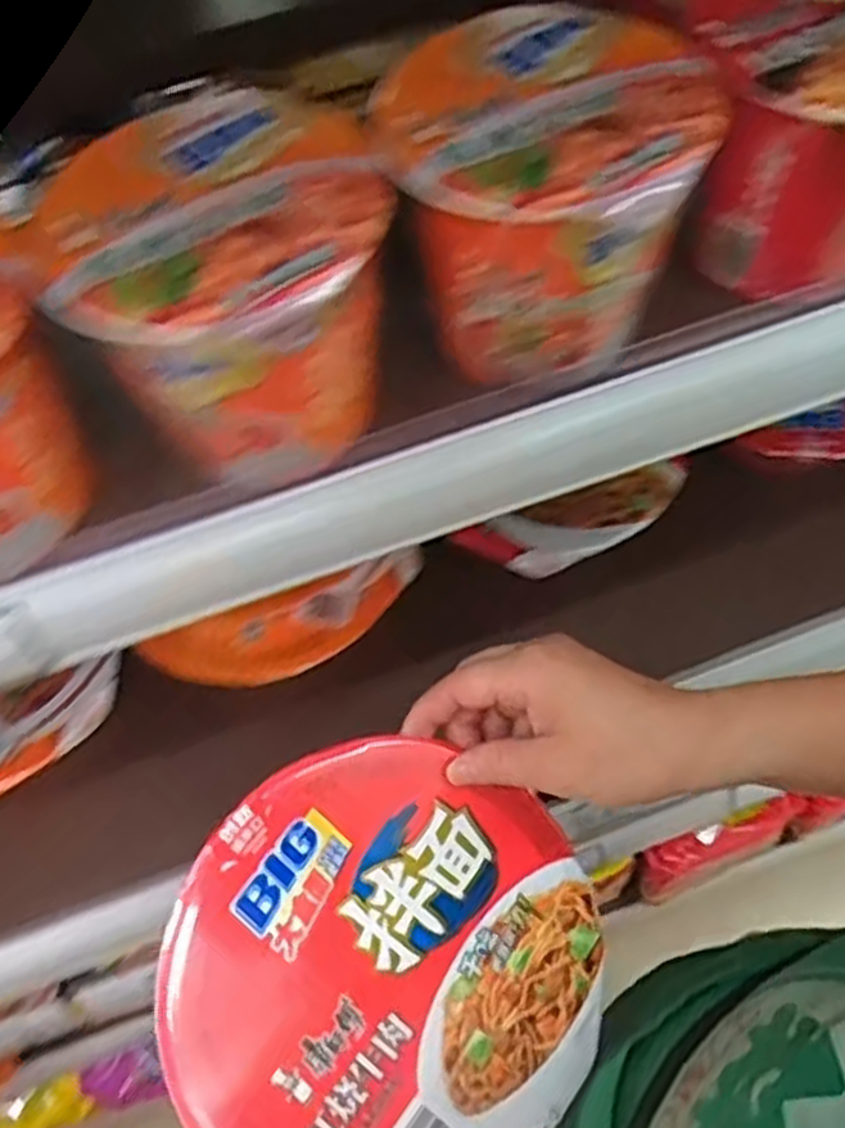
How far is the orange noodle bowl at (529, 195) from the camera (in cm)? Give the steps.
Opposite edges: (548, 4), (548, 377)
Actual size ≈ 13.5 cm
Size in pixels = 377 - 4 = 373 px
Focal length ≈ 890 px
Distance = focal length · actual size / size in pixels = 890 · 13.5 / 373 = 32.2 cm
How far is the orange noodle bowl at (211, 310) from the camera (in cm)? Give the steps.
Opposite edges: (227, 83), (229, 484)
Actual size ≈ 13.9 cm
Size in pixels = √((229 - 227)² + (484 - 83)²) = 401 px
Distance = focal length · actual size / size in pixels = 890 · 13.9 / 401 = 30.9 cm
